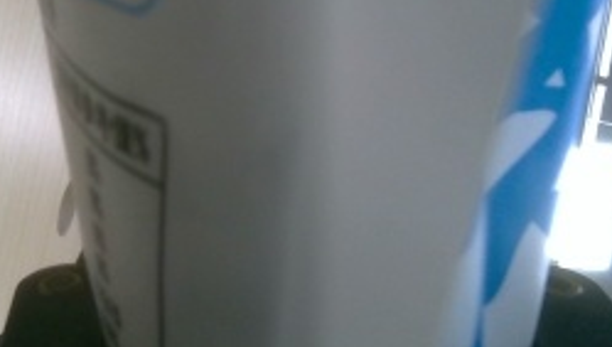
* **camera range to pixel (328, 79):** 4.6 cm
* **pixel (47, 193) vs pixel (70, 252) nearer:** pixel (47, 193)
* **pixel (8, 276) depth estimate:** 32.6 cm
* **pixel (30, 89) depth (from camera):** 29.7 cm
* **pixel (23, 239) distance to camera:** 34.0 cm
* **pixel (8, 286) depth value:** 33.0 cm
